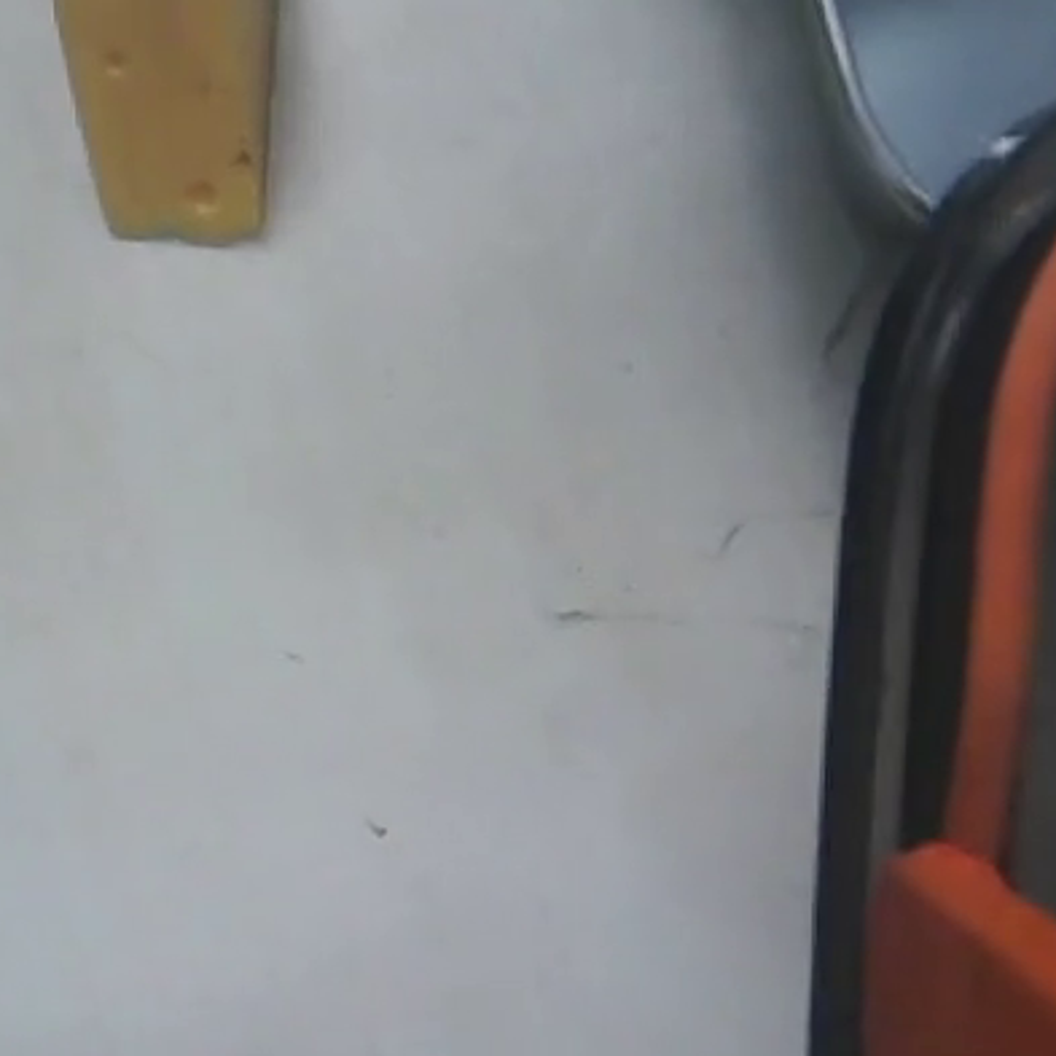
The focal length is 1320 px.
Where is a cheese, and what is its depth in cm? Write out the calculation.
Location: (170, 111)
Edges: (79, 122), (270, 122)
Size in pixels = 270 - 79 = 191 px
Actual size ~ 3.6 cm
Distance from the camera = focal length * actual size / size in pixels = 1320 * 3.6 / 191 = 24.9 cm
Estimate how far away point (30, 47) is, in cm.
27.2
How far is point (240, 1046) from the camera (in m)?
0.28
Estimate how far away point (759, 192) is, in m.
0.25
